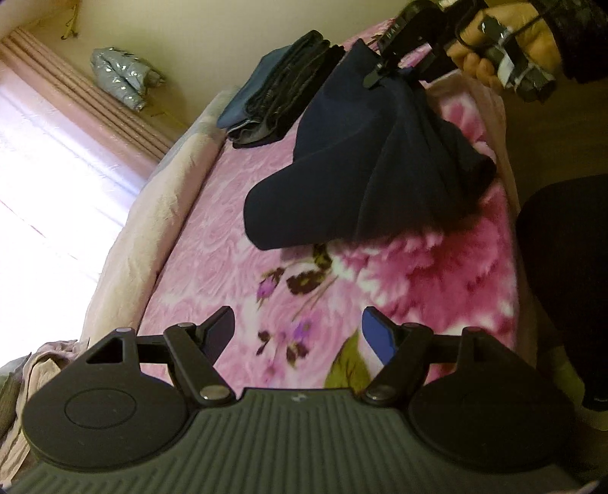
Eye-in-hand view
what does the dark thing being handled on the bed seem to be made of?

it looks like soft fabric.

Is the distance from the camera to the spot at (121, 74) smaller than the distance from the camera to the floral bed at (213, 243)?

no

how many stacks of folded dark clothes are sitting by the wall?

there is one stack.

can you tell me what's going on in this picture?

a person wearing a hand-held device is handling a dark piece of clothing on a bed with a pink floral cover, with a pile of folded clothes near the wall and a black gripper in the foreground.

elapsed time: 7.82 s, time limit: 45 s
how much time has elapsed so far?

7.82 s have elapsed.

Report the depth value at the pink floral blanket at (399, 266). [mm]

The depth at the pink floral blanket at (399, 266) is 225 millimetres.

